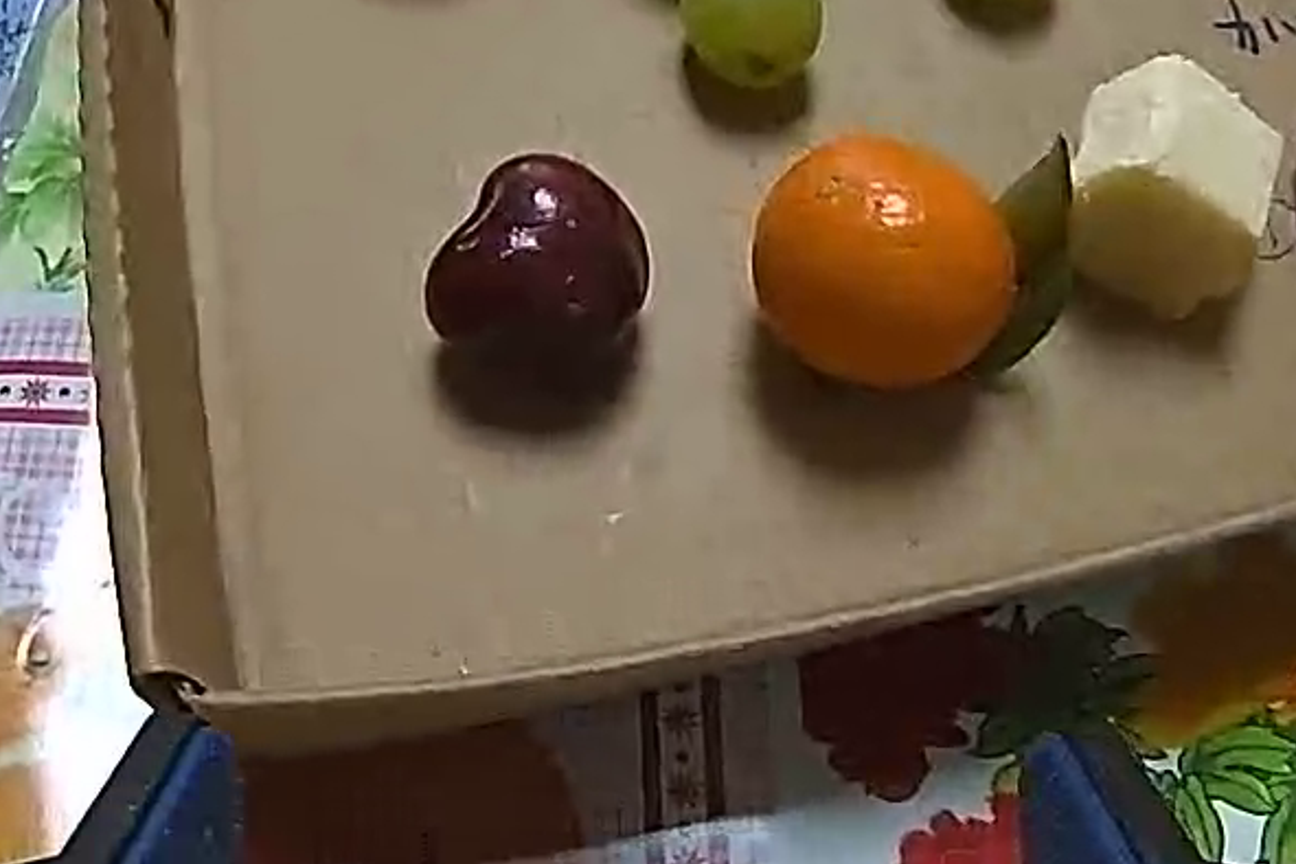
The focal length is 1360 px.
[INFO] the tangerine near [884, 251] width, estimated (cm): 3.4
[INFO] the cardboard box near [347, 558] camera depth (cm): 17.2
